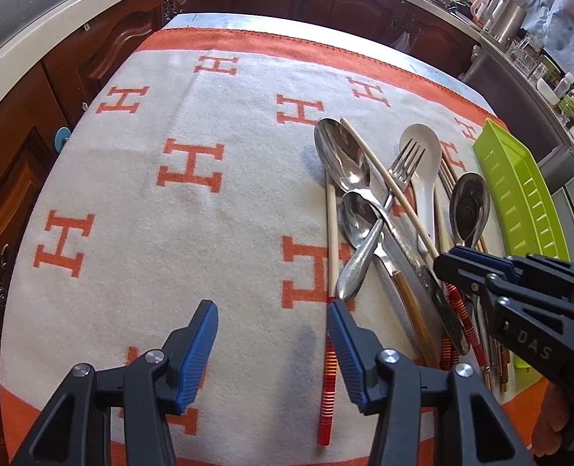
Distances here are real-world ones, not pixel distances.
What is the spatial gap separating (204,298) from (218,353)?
3.2 centimetres

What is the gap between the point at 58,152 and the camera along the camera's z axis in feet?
0.753

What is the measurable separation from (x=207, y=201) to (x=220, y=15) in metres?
0.392

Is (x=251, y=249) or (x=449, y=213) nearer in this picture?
(x=251, y=249)

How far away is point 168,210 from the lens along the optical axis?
0.513 feet

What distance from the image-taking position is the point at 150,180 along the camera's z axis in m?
0.163

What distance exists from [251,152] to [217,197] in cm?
4.7

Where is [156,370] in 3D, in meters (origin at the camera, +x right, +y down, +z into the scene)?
(-0.040, 0.043, 0.066)

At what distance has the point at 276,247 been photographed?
16.1 cm

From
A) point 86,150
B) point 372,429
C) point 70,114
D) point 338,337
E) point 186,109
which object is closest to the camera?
point 338,337

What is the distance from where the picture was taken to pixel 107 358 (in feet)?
0.360

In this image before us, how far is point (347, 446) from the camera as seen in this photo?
114 mm

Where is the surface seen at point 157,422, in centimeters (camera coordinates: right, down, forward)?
(-3.1, 4.7, 4.7)

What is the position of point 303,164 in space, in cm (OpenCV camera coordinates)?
(1.3, -5.1, 19.4)

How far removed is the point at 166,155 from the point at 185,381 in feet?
0.520

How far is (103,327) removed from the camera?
0.117 metres

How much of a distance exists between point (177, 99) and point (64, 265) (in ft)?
0.553

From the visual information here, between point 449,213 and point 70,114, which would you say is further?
point 70,114

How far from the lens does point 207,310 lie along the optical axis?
107 millimetres

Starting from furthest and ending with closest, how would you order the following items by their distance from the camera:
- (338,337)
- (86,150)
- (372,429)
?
1. (86,150)
2. (372,429)
3. (338,337)

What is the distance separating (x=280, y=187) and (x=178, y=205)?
0.231ft

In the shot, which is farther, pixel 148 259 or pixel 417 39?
pixel 417 39

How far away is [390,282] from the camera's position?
6.54 inches
